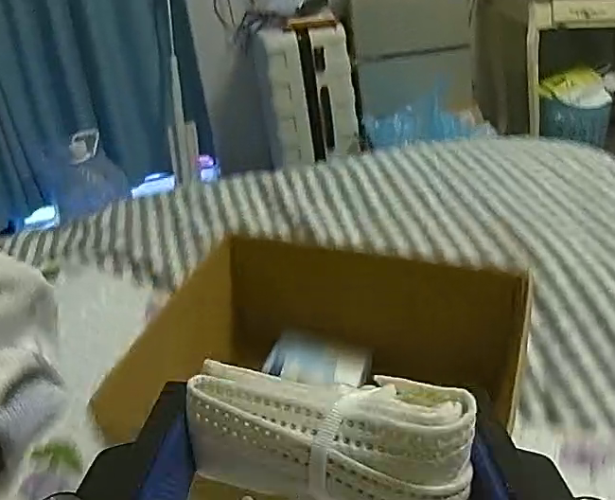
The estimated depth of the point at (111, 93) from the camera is 212.5 centimetres.
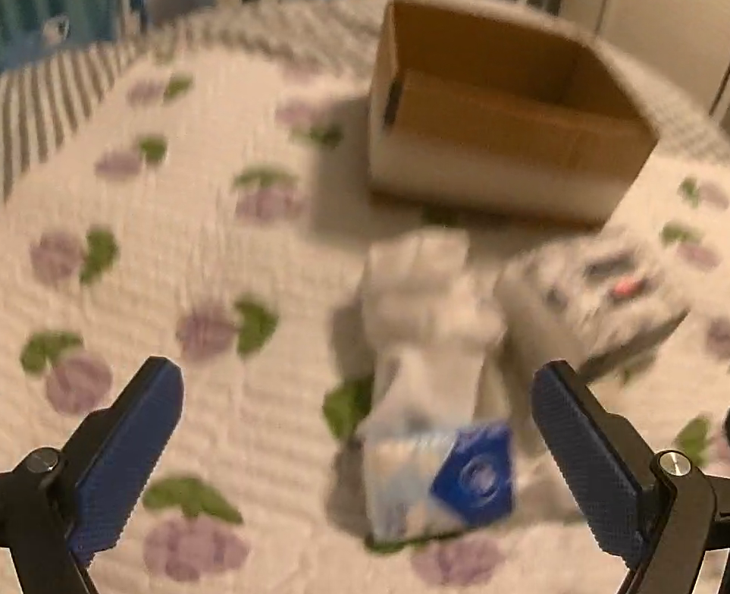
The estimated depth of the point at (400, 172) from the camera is 32.5 centimetres.
